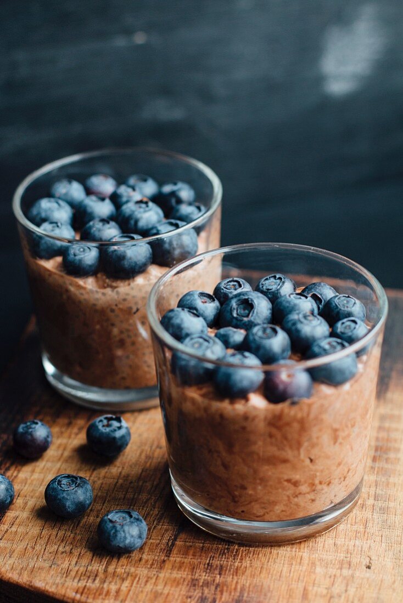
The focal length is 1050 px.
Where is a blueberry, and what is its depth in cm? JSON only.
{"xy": [194, 365], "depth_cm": 33.3}
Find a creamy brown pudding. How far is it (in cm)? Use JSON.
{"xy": [269, 447], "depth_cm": 33.8}
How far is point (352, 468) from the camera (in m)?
0.36
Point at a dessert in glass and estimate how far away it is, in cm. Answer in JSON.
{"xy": [268, 387], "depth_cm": 32.6}
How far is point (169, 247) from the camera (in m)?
0.41
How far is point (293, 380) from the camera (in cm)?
32.5
